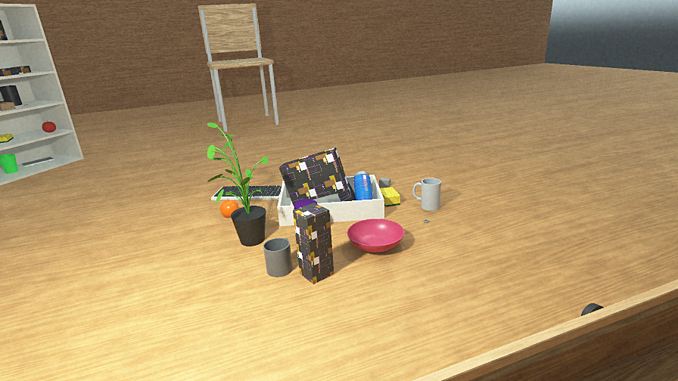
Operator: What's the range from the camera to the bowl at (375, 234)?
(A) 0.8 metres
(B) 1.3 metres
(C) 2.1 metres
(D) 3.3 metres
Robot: B
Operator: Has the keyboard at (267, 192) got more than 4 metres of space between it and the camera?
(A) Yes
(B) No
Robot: B
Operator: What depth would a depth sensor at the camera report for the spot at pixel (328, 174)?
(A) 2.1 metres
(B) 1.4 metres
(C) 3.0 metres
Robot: B
